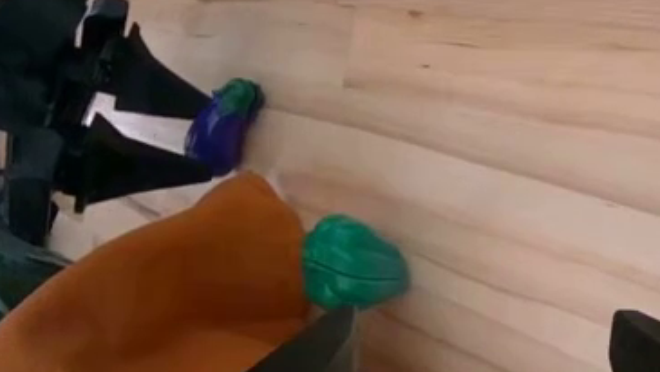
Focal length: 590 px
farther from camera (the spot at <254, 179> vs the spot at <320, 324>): the spot at <254, 179>
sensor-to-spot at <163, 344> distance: 11.1 inches
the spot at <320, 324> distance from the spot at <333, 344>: 0.4 inches
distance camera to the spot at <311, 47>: 15.2 inches
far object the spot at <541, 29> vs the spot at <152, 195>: the spot at <152, 195>
